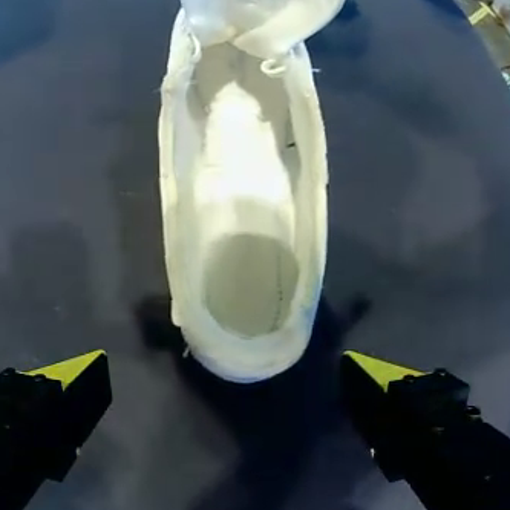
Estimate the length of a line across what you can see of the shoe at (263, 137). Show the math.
True size ≈ 7.6 cm
Opposite edges: (157, 132), (326, 140)
Apparent size = √((326 − 157)² + (140 − 132)²) = 169 px
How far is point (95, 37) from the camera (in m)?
0.261
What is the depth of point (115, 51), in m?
0.256
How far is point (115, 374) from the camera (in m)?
0.214
